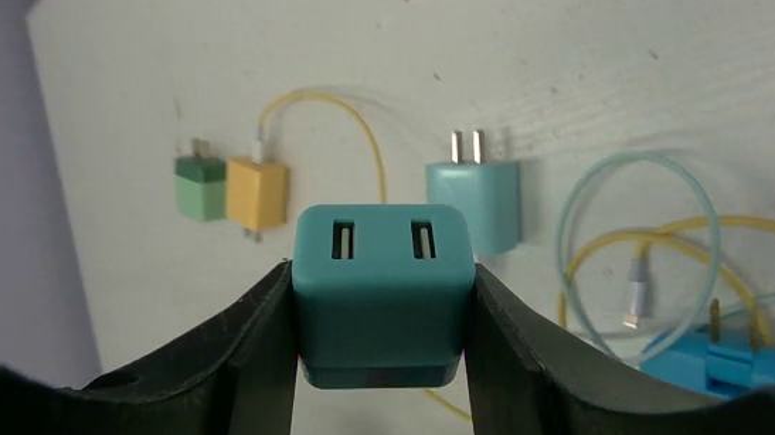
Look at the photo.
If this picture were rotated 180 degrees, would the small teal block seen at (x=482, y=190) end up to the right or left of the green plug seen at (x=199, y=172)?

Left.

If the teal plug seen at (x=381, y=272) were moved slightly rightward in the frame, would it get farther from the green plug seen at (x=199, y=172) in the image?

Yes.

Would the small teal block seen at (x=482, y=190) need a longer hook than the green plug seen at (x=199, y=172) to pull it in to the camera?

No.

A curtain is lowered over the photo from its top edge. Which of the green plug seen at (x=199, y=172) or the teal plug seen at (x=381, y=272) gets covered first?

The green plug.

